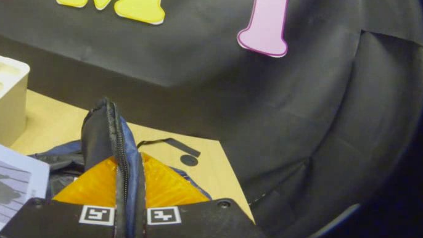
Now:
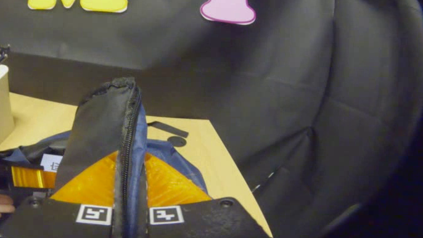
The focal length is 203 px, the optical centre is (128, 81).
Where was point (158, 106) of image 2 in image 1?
[174, 123]
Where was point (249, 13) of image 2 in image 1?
[282, 46]
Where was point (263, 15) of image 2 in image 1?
[293, 49]
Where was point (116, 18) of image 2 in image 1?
[149, 29]
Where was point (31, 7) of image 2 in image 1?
[59, 2]
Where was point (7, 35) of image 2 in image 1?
[27, 27]
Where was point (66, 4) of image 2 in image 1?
[99, 5]
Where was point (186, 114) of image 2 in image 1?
[200, 134]
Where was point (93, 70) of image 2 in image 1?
[116, 79]
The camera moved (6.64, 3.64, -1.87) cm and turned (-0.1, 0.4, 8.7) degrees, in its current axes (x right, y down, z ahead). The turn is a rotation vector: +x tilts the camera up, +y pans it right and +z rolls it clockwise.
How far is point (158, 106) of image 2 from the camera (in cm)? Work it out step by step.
Match in image 1: (174, 123)
Lens distortion: too large to triangulate
Estimated depth ≈ 63.8 cm
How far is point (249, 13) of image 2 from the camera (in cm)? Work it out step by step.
Match in image 1: (282, 46)
Lens distortion: too large to triangulate
Estimated depth ≈ 47.0 cm
